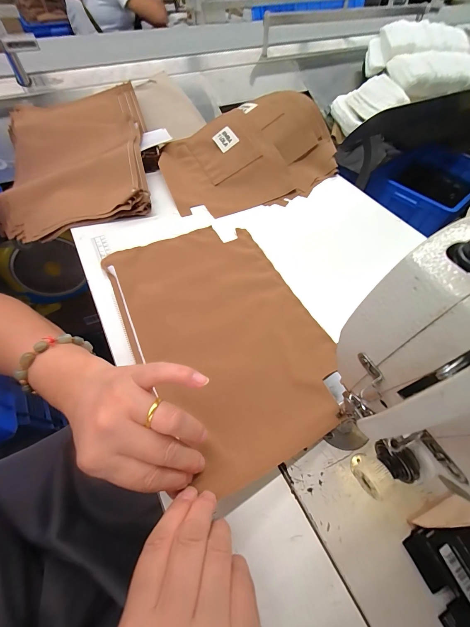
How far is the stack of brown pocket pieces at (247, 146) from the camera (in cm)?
53.7
